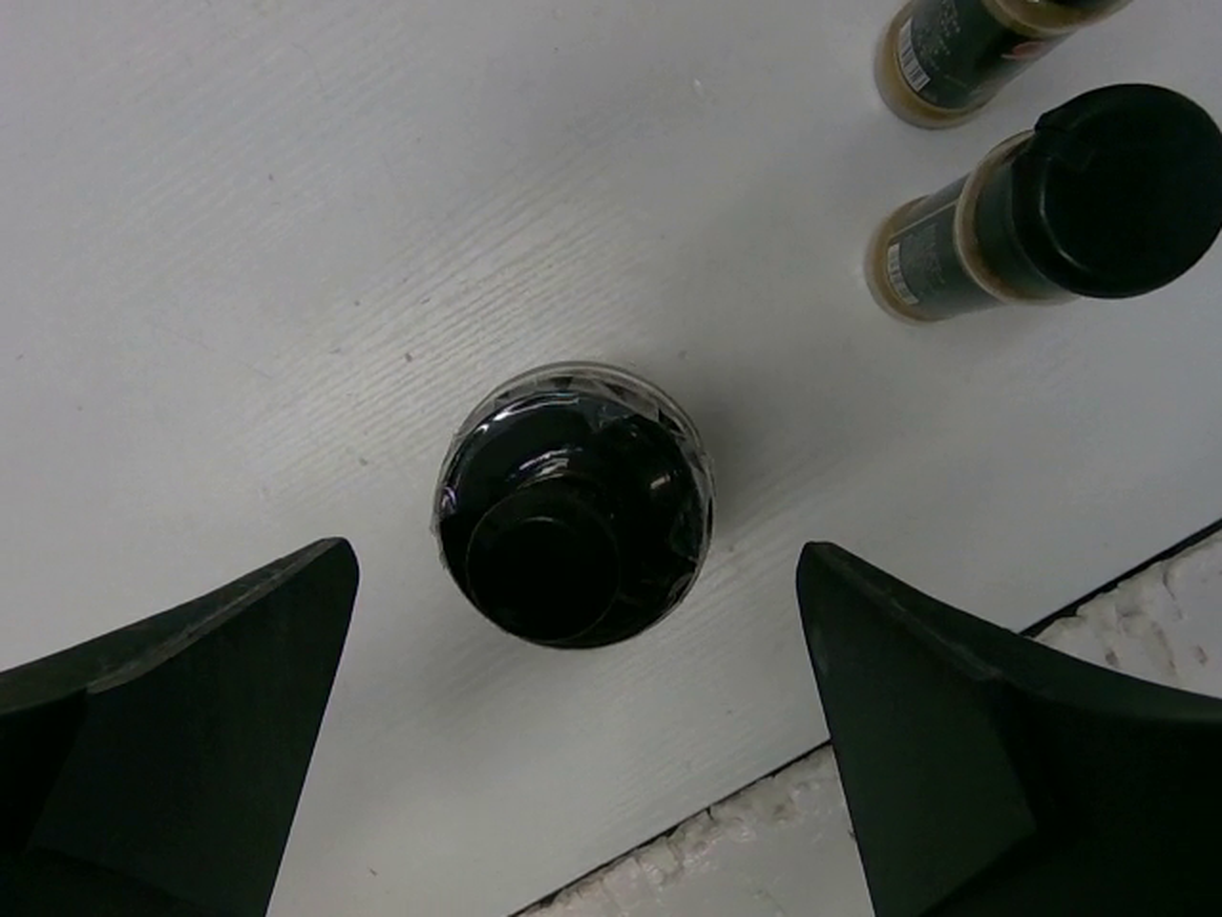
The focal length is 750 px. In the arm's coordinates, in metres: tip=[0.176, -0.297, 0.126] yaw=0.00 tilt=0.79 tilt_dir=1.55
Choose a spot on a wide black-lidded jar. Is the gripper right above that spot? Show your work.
Wide black-lidded jar: at (573, 530)
Spot straight below the gripper: (575, 555)
Error right in the image: about 0.000 m
Error up in the image: about 0.010 m
Image right, in the arm's axes = (cos(yaw), sin(yaw)) = (cos(0.00), sin(0.00)) = (1.000, 0.000)
Image up, in the arm's axes = (-sin(yaw), cos(yaw)) = (0.000, 1.000)
Move = error right * image right + error up * image up = 0.000 * (1.000, 0.000) + 0.010 * (0.000, 1.000) = (0.000, 0.010) m
Target = tip + move = (0.176, -0.297) + (0.000, 0.010) = (0.176, -0.287) m
Length of the move = sqrt(0.000^2 + 0.010^2) = 0.010 m
Lined up (within 0.02 m)? 0.010 < 0.02, so yes
